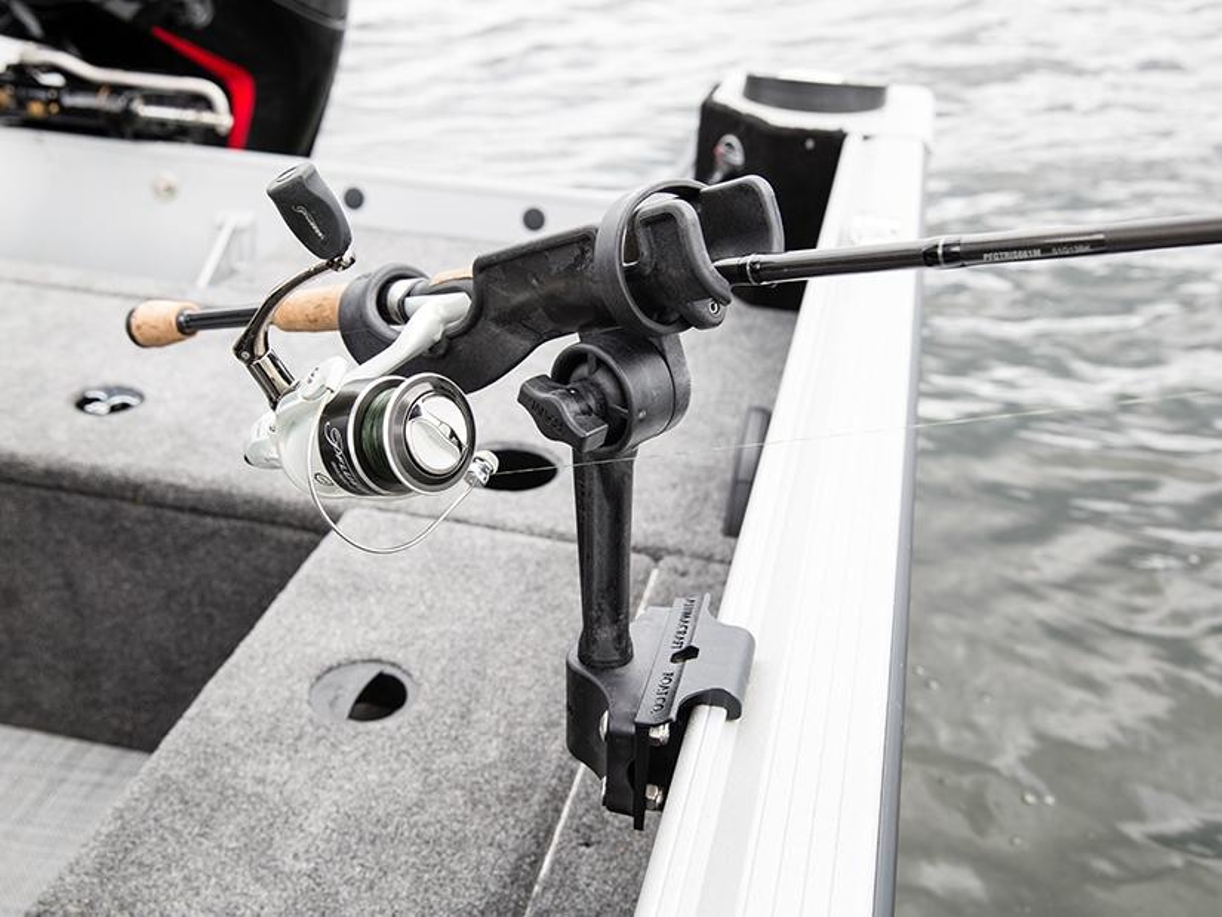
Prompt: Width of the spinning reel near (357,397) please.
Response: 4 inches.

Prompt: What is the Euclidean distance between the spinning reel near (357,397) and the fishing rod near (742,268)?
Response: 7 inches.

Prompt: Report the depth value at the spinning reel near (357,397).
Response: 35 inches.

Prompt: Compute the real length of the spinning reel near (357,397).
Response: 7 inches.

